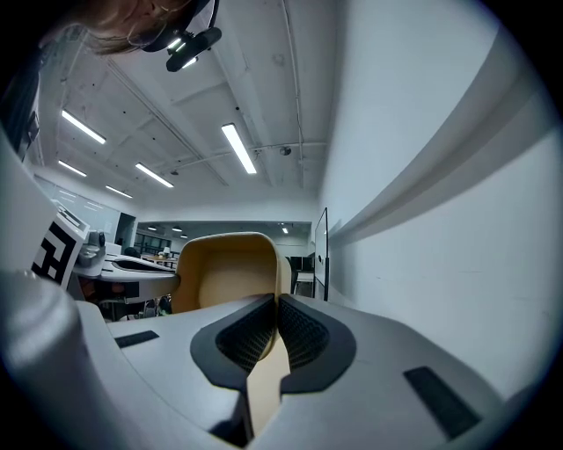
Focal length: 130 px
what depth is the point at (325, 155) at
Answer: Roughly 228 cm
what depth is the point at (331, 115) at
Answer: Roughly 159 cm
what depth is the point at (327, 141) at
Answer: Roughly 202 cm
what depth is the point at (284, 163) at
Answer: Roughly 299 cm
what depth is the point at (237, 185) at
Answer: Roughly 401 cm
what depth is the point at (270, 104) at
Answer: Roughly 161 cm
